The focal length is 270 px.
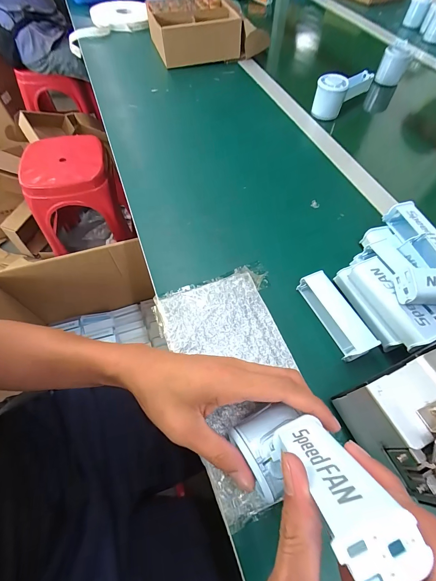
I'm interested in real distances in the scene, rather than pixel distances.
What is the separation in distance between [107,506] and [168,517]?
149 mm

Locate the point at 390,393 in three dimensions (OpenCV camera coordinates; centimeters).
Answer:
(12.8, 7.7, 20.4)

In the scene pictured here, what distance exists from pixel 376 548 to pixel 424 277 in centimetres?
23.1

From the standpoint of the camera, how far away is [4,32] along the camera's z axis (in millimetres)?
1099

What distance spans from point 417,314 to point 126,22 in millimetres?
977

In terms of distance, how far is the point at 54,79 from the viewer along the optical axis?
1.248 metres

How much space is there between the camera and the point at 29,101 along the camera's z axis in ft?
4.433

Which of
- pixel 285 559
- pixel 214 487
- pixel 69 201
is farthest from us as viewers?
pixel 69 201

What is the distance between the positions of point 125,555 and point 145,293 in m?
0.744

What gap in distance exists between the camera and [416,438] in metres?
0.191

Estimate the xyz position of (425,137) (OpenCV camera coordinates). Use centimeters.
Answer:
(105.0, -77.2, 138.4)

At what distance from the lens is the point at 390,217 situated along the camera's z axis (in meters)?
0.357

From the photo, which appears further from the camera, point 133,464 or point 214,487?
point 133,464

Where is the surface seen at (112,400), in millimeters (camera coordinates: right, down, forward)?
(-173, 180, 451)

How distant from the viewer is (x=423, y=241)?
1.013 ft

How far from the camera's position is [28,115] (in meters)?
1.088

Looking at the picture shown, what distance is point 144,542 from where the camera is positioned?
1.399 feet

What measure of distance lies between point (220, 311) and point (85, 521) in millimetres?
308

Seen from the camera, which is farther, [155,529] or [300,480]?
[155,529]

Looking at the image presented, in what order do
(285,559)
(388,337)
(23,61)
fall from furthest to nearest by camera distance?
(23,61) > (388,337) > (285,559)

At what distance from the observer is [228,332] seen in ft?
1.009

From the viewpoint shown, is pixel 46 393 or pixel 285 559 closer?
pixel 285 559

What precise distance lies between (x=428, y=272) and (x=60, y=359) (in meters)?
0.367
